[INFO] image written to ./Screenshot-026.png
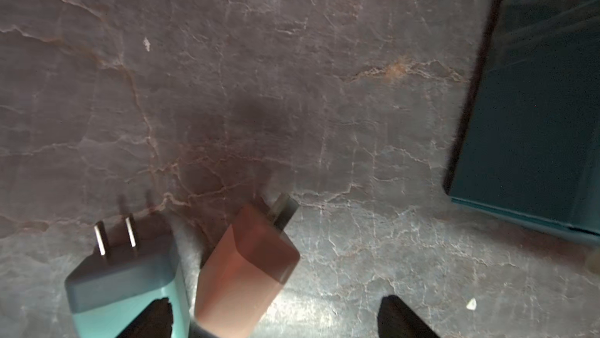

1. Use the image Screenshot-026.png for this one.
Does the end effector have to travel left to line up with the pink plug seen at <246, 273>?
Yes.
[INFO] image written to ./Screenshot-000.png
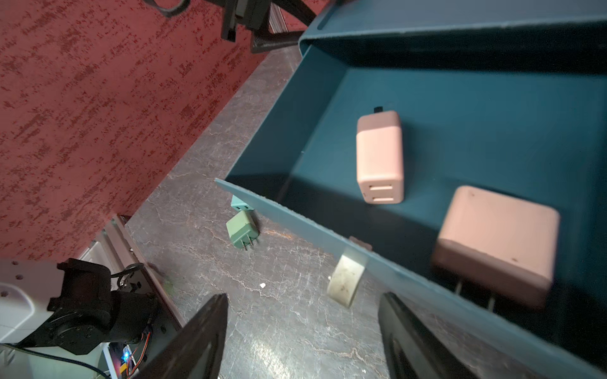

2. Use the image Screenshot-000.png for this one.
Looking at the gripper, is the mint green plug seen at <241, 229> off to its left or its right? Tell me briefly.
The answer is left.
